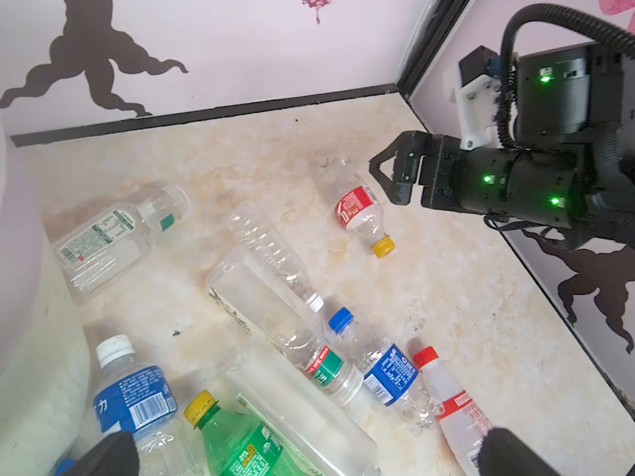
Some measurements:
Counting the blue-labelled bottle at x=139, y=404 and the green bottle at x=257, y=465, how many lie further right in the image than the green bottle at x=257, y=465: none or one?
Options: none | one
none
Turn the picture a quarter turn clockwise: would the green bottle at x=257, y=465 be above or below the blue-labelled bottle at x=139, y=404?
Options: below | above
below
